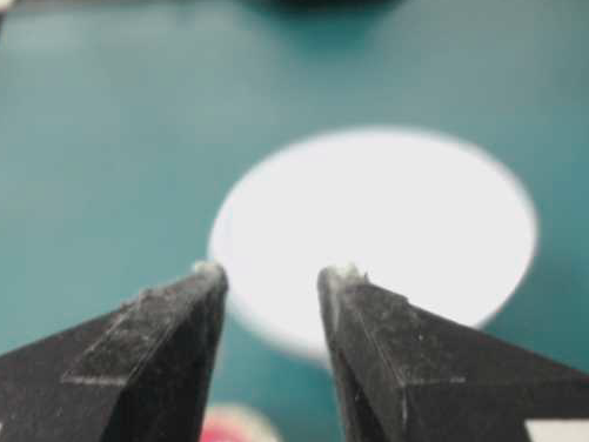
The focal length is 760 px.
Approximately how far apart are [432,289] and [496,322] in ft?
0.125

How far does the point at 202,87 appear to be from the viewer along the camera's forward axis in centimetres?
63.0

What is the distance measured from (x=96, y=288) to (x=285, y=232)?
12.4 centimetres

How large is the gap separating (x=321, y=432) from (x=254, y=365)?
0.185 ft

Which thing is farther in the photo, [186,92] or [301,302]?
[186,92]

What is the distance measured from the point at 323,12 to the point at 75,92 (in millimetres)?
235

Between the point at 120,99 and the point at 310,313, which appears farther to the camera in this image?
the point at 120,99

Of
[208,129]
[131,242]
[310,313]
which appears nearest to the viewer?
[310,313]

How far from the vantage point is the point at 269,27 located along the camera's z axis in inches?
27.40

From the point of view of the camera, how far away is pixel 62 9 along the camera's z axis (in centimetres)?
77.3

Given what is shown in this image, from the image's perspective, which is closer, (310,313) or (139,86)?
(310,313)

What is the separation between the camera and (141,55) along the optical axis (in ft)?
2.238

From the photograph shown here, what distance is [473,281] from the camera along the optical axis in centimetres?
40.5

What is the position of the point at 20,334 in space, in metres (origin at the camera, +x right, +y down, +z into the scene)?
(-0.158, 0.066, 0.438)

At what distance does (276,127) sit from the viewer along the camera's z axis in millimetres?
572

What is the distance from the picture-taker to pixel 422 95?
0.585 metres

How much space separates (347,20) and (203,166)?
0.753 ft

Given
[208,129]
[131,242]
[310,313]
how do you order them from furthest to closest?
[208,129], [131,242], [310,313]

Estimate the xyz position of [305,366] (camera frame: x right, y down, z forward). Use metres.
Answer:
(0.006, 0.076, 0.399)

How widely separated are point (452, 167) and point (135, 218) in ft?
0.692

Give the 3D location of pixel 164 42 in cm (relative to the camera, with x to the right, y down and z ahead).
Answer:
(-11.8, -16.1, 69.7)

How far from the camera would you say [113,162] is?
0.562 m

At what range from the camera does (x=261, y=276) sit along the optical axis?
394 millimetres
